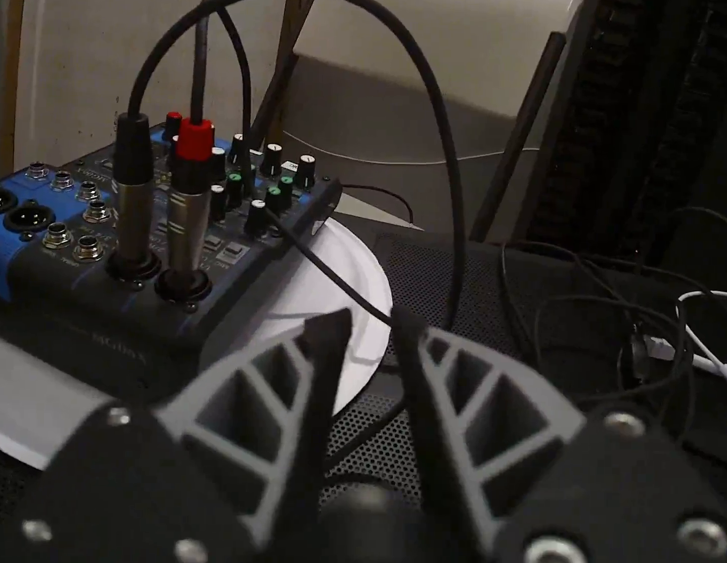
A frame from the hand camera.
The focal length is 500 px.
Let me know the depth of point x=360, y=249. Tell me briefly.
The range from the camera to point x=360, y=249 is 34.2 cm.
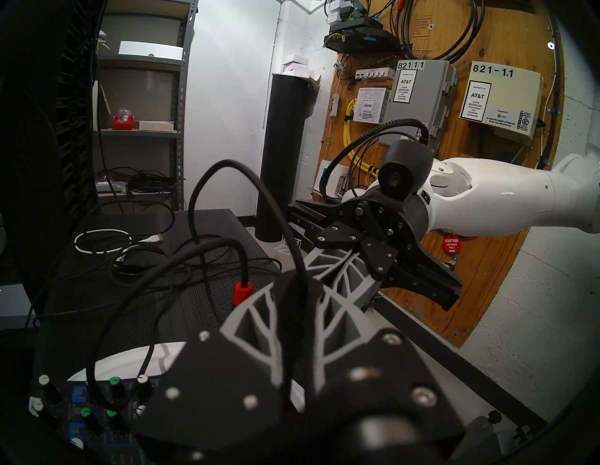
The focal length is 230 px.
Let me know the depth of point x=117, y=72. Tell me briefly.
The range from the camera to point x=117, y=72 is 106.9 cm.
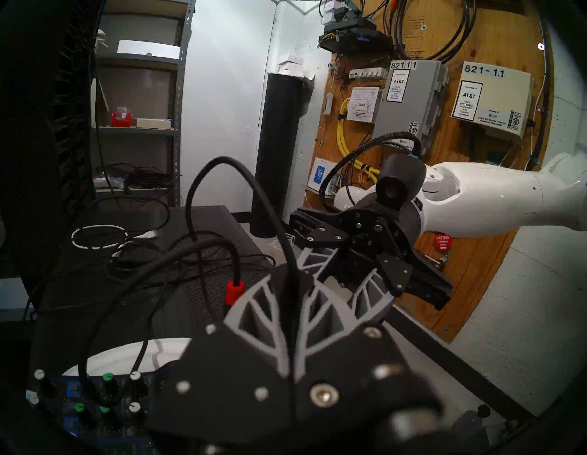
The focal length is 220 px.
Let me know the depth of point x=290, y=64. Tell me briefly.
The range from the camera to point x=290, y=64 is 144.4 cm.
